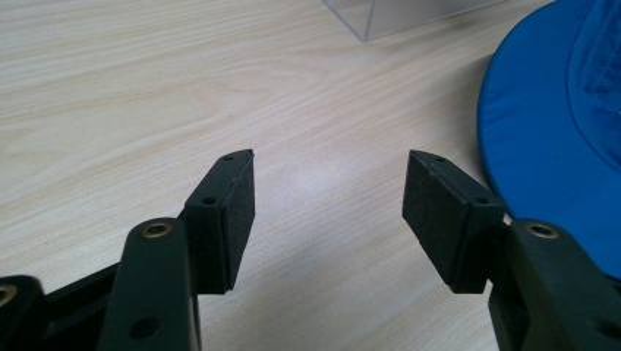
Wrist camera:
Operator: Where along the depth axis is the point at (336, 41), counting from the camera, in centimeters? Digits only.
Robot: 20.8
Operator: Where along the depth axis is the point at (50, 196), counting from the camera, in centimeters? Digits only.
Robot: 13.7
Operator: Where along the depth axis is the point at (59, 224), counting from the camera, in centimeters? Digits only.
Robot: 13.0
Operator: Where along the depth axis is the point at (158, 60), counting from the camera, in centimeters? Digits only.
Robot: 18.7
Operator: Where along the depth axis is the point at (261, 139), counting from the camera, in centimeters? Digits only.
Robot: 16.1
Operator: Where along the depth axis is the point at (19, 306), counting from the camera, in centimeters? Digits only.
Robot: 5.4
